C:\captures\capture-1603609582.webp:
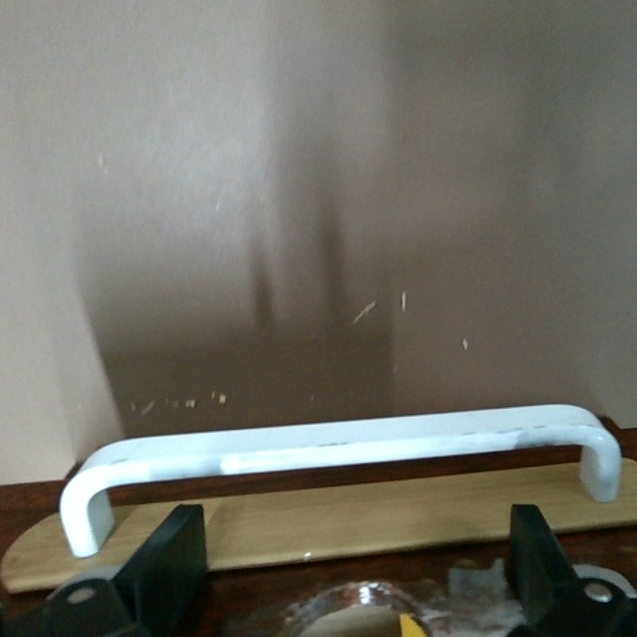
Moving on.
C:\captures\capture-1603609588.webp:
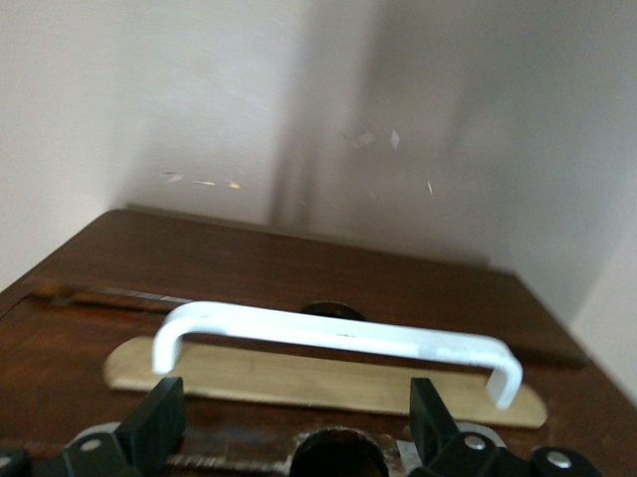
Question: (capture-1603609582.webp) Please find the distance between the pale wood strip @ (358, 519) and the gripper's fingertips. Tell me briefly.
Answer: My estimate: 1.0 inches.

